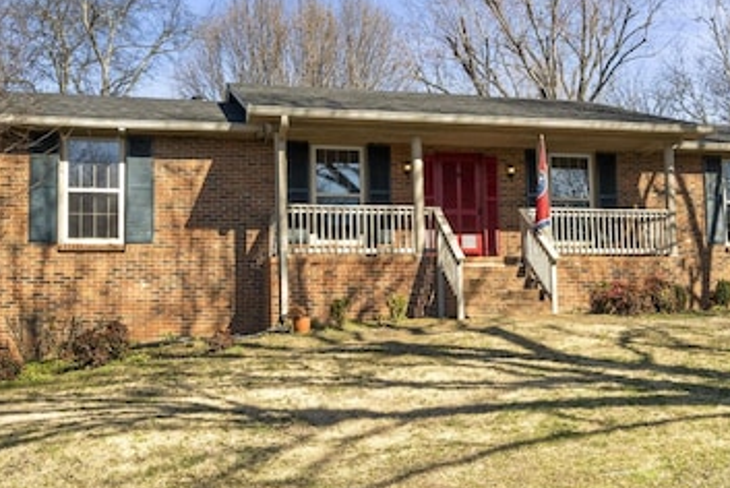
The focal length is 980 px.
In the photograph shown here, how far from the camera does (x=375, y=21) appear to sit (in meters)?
33.6

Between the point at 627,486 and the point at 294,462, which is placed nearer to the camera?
the point at 627,486

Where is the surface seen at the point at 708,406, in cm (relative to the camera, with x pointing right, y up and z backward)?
(302, -143, -837)

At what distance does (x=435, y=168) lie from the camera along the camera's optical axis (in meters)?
16.6

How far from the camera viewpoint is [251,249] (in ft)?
49.4

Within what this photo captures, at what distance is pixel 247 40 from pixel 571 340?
964 inches

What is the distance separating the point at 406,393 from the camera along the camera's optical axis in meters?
9.41

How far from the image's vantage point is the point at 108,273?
47.6ft

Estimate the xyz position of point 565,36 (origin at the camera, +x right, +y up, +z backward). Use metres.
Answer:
(6.46, 6.70, -30.88)

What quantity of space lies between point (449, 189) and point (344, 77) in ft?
56.4

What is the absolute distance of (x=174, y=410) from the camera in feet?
30.2

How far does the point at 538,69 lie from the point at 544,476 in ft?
84.6

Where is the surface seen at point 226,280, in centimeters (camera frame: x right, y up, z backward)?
(-206, -54, -1491)

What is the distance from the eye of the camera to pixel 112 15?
32.6m

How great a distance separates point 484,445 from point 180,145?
29.1 feet

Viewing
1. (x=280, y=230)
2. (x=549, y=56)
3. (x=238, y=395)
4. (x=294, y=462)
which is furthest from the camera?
(x=549, y=56)

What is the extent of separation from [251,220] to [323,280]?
148cm

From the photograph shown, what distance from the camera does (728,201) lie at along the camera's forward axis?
17.2 metres

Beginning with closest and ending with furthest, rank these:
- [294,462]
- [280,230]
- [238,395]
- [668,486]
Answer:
[668,486]
[294,462]
[238,395]
[280,230]

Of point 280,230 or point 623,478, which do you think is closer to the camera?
point 623,478

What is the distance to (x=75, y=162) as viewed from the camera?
1465 cm

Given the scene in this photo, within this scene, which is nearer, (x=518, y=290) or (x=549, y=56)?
(x=518, y=290)

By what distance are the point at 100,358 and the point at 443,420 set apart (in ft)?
19.5
